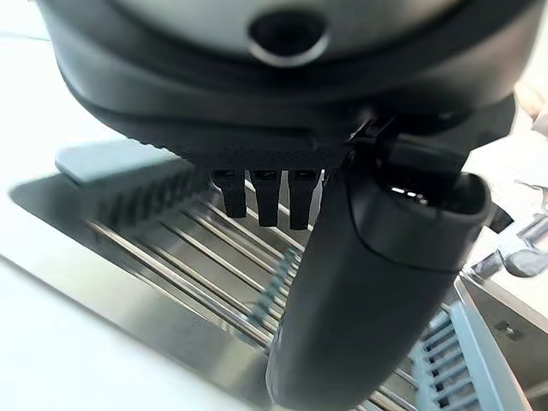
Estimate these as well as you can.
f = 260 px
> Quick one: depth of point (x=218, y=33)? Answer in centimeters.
4.2 cm
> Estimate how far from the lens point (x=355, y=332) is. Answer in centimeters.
7.3 cm
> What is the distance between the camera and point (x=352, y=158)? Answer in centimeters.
6.6 cm
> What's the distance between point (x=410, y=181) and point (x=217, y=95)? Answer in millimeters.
47 mm
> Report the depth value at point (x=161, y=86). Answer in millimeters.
48 mm
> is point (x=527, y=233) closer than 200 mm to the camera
No
